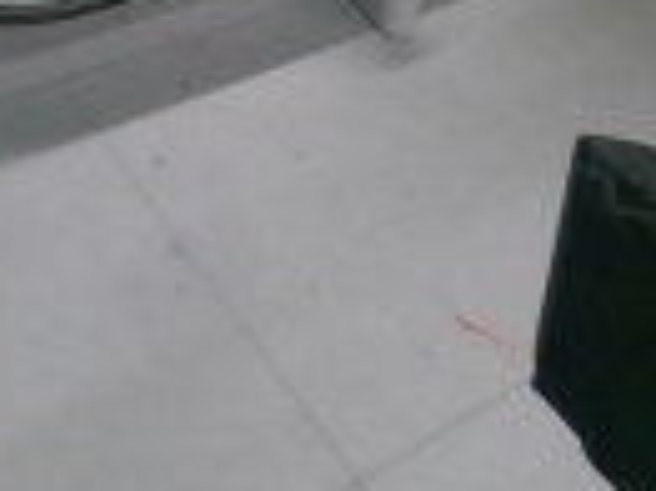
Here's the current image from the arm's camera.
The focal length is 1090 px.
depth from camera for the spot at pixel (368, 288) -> ~19.7 cm
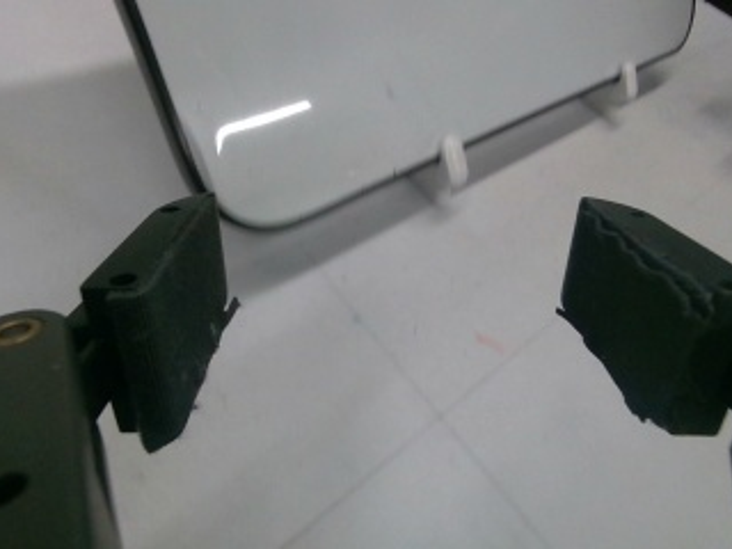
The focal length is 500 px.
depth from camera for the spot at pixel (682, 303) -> ~7.6 cm
